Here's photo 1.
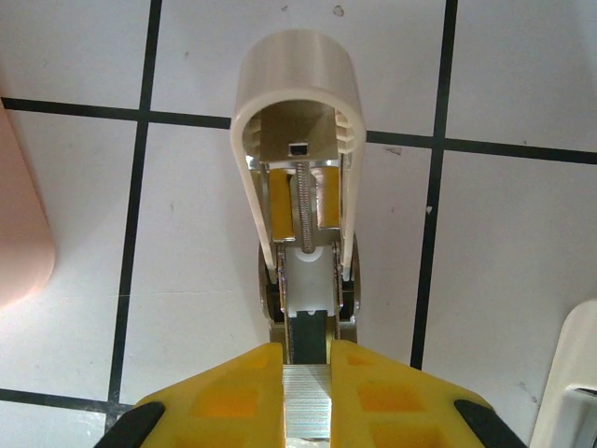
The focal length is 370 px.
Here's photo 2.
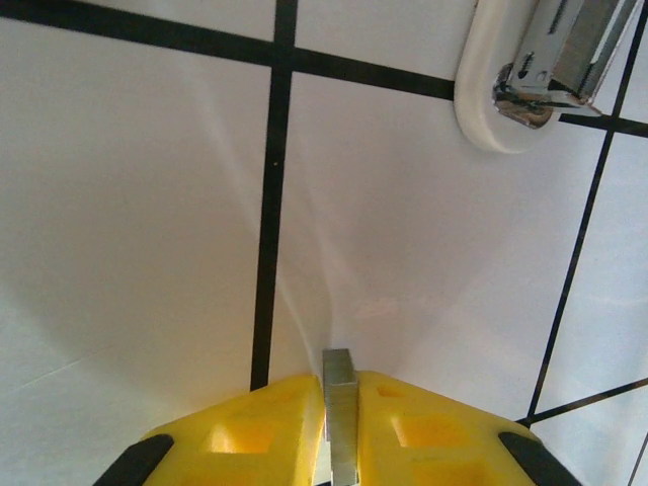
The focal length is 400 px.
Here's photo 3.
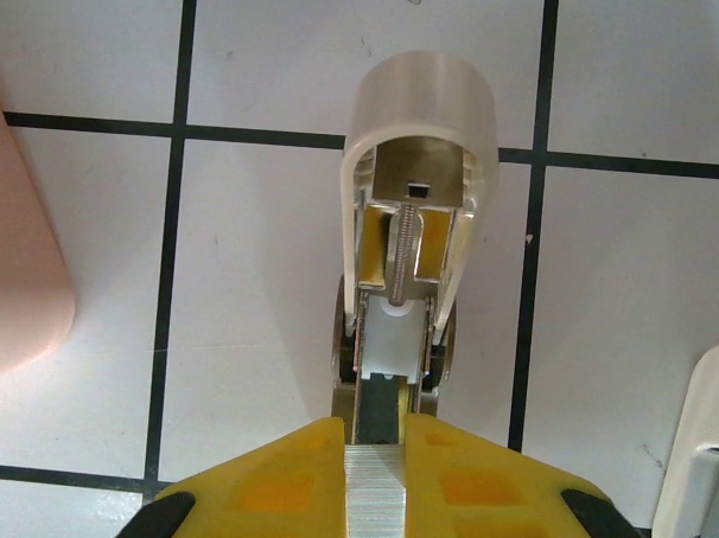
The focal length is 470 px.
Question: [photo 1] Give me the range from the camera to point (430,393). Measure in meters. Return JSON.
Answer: {"estimate_m": 0.065}

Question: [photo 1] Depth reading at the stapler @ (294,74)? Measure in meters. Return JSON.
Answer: {"estimate_m": 0.053}

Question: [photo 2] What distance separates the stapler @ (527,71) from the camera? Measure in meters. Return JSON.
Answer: {"estimate_m": 0.076}

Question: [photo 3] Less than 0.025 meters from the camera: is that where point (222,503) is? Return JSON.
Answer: {"estimate": false}

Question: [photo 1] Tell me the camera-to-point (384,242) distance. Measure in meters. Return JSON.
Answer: {"estimate_m": 0.122}

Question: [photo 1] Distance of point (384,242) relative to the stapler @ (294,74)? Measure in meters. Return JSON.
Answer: {"estimate_m": 0.079}

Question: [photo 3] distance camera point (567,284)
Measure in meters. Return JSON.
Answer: {"estimate_m": 0.126}

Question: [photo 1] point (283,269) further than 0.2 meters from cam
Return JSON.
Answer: {"estimate": false}

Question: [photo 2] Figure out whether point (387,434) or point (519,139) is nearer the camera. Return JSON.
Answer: {"estimate": "point (387,434)"}

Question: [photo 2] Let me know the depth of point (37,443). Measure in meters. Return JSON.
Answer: {"estimate_m": 0.069}

